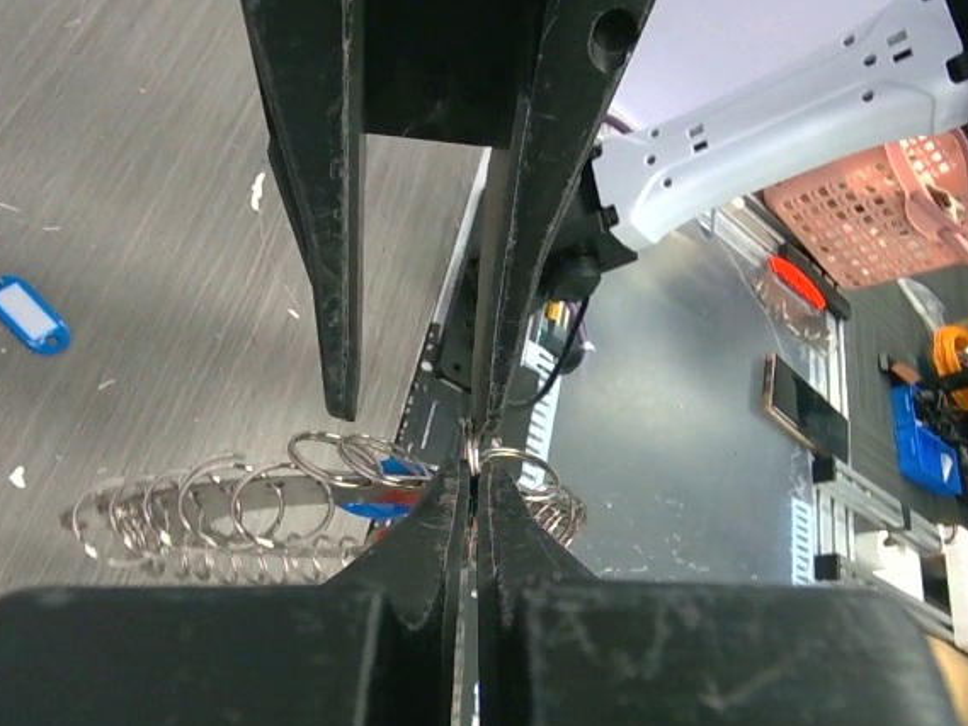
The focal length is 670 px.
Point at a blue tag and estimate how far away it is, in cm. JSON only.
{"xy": [11, 296], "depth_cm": 35.2}
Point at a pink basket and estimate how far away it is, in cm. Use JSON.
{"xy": [865, 215], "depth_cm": 84.1}
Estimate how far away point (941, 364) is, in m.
3.298
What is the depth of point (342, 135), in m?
0.118
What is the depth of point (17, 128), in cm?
38.2
